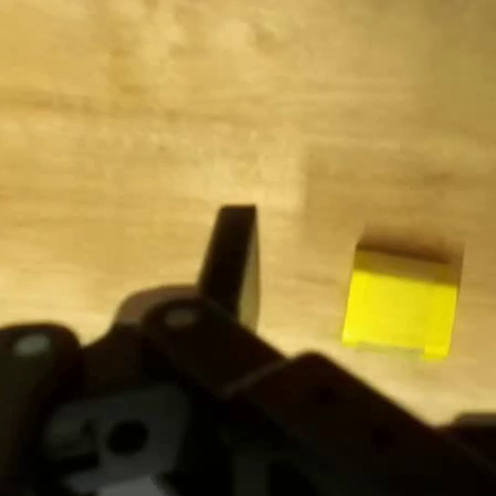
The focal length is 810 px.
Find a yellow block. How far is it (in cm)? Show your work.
Location: (402, 298)
Edge pixels: (348, 295), (454, 313)
Size in the image = sqrt((454 - 348)**2 + (313 - 295)**2) = 108 px
Physical size ~ 4.0 cm
Distance from the camera = focal length * physical size / size in the image = 810 * 4.0 / 108 = 30.0 cm
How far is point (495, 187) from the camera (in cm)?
31.0
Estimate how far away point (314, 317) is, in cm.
35.5
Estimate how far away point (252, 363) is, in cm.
10.0
